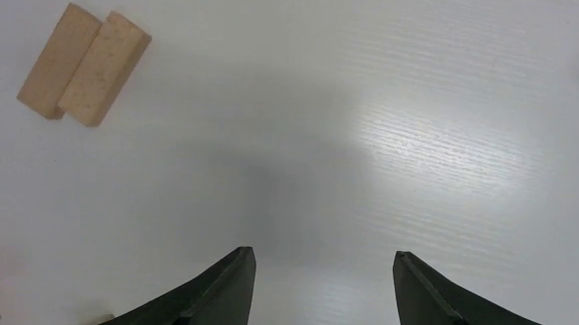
**Distance the end effector must still advance to come level with the larger tan block @ 72,37?**
16.9 cm

**Which direction and how far sideways to align the fingertips with the larger tan block @ 72,37?**
16.2 cm left

